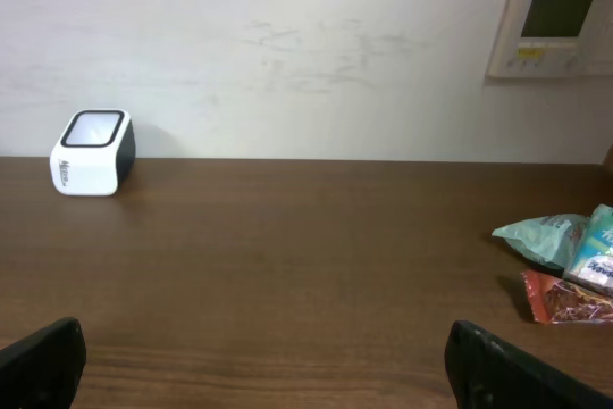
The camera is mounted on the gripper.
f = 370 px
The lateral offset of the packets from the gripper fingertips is 29.1 cm right.
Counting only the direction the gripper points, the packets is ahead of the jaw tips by 21.7 cm.
